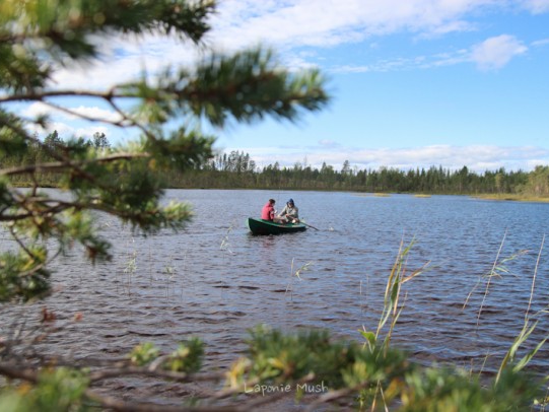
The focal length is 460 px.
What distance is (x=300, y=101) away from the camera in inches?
72.0

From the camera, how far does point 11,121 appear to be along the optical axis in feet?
9.41

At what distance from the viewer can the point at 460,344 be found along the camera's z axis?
8524 millimetres

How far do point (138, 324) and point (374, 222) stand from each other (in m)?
29.7

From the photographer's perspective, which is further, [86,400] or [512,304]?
[512,304]

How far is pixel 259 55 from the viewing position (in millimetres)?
1791

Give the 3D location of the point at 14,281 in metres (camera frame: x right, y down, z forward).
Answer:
(-1.53, 0.44, 2.76)

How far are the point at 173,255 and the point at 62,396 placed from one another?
16.2m

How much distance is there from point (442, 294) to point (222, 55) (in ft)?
39.1

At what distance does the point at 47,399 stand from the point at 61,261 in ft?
49.4

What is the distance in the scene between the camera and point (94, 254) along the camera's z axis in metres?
2.76

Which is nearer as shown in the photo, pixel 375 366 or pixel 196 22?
pixel 375 366

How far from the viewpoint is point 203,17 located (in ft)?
7.95

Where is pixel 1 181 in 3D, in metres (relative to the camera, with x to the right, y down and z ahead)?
(-1.29, -0.12, 2.23)

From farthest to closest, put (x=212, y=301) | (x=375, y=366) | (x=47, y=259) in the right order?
(x=212, y=301)
(x=47, y=259)
(x=375, y=366)

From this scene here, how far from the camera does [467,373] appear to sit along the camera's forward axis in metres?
1.95

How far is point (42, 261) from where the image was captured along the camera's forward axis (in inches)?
117

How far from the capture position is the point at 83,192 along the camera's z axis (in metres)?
2.44

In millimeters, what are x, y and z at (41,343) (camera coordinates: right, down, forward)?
(-3846, 2268, 7737)

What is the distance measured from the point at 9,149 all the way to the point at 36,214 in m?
0.91

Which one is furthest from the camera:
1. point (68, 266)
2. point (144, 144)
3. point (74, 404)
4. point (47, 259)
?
point (68, 266)

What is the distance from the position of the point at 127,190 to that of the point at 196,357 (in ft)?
3.15

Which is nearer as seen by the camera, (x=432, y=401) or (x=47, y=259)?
(x=432, y=401)
